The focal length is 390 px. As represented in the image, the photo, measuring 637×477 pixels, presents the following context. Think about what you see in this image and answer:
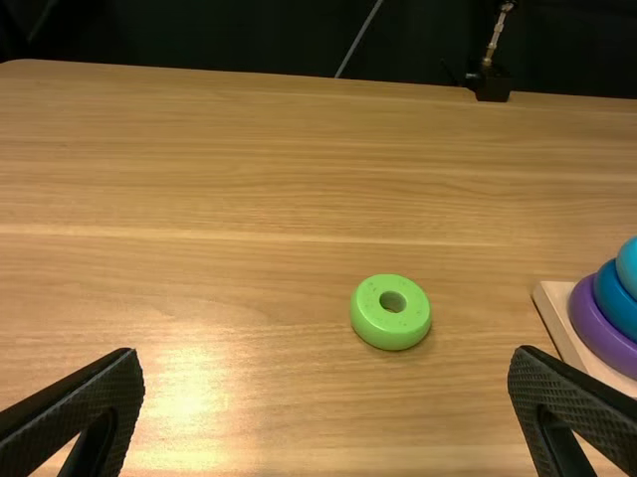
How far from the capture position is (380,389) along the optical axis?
224 mm

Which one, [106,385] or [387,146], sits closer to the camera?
[106,385]

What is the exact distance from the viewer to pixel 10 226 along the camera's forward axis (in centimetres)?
29.8

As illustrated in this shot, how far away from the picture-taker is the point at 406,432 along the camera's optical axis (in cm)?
20.6

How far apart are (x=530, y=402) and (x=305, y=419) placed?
0.517 feet

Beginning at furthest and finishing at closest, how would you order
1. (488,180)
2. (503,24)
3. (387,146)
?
(503,24)
(387,146)
(488,180)

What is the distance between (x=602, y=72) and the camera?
0.686 meters

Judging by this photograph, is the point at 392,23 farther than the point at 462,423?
Yes

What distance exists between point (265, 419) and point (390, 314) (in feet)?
0.307

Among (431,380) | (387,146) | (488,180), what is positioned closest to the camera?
(431,380)

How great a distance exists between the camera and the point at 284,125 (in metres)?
0.453

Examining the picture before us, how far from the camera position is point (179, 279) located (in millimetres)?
272

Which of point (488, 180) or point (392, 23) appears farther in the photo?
point (392, 23)

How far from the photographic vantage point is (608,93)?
70.9cm

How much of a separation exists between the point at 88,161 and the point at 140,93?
0.161 metres

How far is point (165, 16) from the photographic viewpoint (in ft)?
1.879

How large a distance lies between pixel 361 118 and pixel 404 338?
0.325 m

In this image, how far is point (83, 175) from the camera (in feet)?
1.159

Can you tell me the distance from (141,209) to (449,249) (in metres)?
0.257

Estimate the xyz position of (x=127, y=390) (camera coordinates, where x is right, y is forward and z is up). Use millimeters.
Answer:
(-38, 75, -30)

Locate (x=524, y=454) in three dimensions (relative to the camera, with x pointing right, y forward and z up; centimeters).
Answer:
(10.6, 20.2, -11.5)

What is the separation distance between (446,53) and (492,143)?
0.838ft

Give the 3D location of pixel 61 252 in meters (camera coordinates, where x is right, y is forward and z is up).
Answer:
(-0.190, 0.281, -0.012)
